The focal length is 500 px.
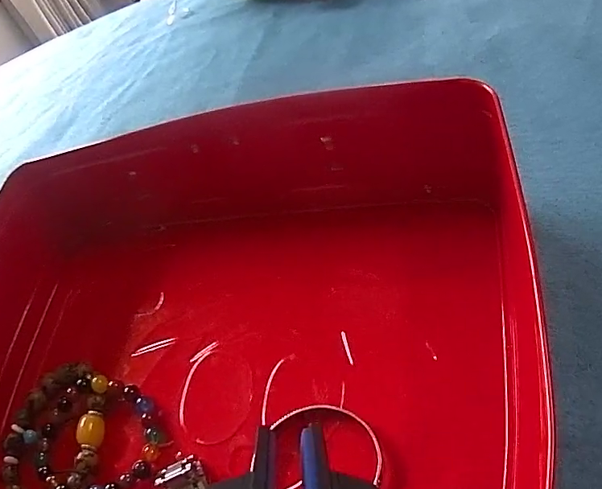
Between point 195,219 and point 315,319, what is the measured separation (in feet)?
0.293

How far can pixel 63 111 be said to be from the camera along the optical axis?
1.417ft

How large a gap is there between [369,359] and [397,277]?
39 millimetres

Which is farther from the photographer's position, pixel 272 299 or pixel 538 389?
pixel 272 299

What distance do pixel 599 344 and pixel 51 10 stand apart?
2095mm

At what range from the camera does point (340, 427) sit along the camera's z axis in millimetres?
175

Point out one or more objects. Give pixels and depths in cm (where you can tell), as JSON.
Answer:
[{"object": "beads", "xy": [83, 448], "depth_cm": 19.1}, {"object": "metal link watch band", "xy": [183, 484]}, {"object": "thin silver bangle", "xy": [369, 436]}]

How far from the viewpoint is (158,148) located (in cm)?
22.6

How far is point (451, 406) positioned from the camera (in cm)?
16.8

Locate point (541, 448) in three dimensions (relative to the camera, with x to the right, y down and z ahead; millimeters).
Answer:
(56, 45, 97)

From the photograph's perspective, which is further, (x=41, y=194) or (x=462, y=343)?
(x=41, y=194)

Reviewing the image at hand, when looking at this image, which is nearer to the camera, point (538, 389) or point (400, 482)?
point (538, 389)

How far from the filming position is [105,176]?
0.243 m

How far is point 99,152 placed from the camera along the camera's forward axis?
0.231 m

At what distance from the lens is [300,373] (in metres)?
0.194

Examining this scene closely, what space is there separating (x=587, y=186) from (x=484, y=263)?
7.0 centimetres

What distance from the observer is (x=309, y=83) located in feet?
1.046

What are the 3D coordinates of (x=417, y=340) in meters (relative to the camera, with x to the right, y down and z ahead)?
(0.046, 0.037, 0.189)
